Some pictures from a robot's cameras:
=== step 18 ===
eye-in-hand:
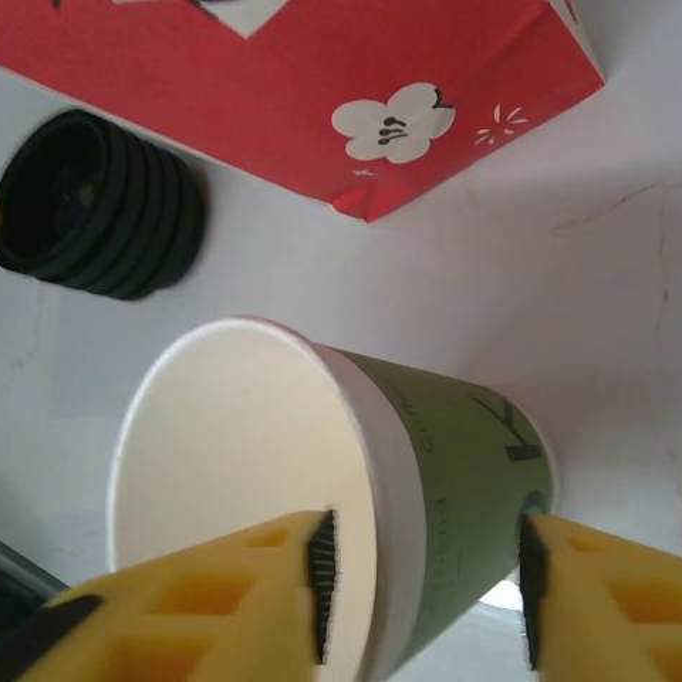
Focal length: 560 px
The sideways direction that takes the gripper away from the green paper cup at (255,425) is right.
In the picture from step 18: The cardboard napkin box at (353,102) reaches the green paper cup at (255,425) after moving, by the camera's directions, 2.6 cm to the left, 8.8 cm down and 0.4 cm back.
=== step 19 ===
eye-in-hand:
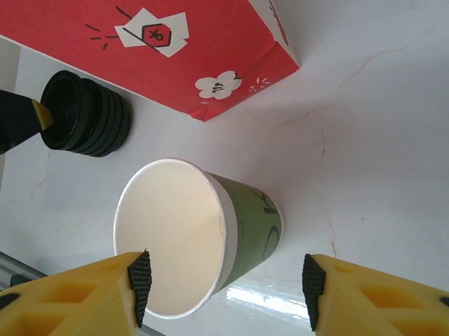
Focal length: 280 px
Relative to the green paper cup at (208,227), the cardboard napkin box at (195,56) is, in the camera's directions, 0.5 cm to the left, 12.4 cm up and 6.6 cm back.
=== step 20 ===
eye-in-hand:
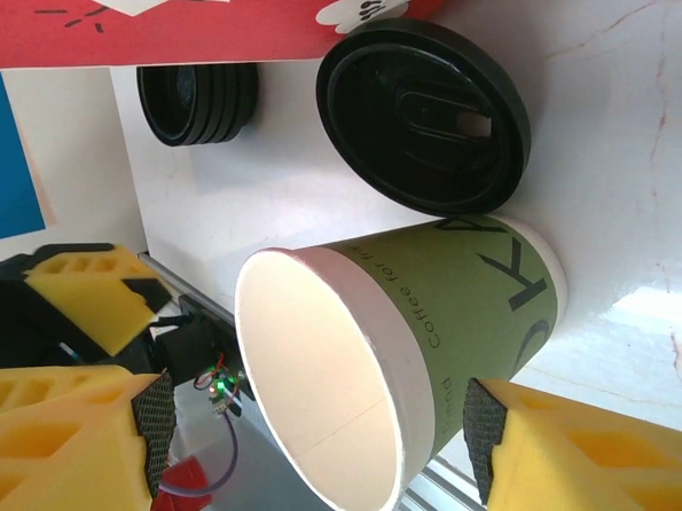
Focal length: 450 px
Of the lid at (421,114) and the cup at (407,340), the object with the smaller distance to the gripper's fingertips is the cup.
